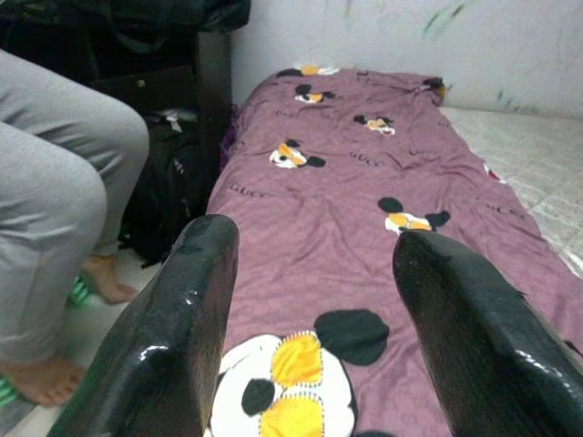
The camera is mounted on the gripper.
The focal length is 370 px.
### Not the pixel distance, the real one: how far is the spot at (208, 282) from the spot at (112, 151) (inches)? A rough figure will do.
approx 30 in

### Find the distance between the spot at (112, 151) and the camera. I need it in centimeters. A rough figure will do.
Roughly 74 cm.

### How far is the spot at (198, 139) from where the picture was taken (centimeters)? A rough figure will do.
115 cm.

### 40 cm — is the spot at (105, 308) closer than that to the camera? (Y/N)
N

